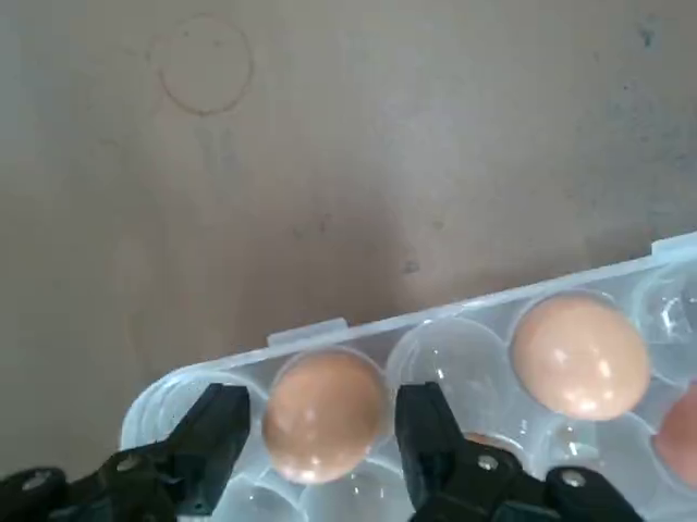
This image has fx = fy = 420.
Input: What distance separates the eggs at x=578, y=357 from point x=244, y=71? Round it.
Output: 17 centimetres
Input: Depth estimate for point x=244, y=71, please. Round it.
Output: 18 centimetres
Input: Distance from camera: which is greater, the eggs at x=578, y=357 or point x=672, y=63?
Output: point x=672, y=63
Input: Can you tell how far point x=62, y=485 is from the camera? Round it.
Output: 9 centimetres
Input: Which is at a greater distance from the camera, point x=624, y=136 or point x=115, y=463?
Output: point x=624, y=136
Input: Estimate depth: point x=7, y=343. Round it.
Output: 20 centimetres
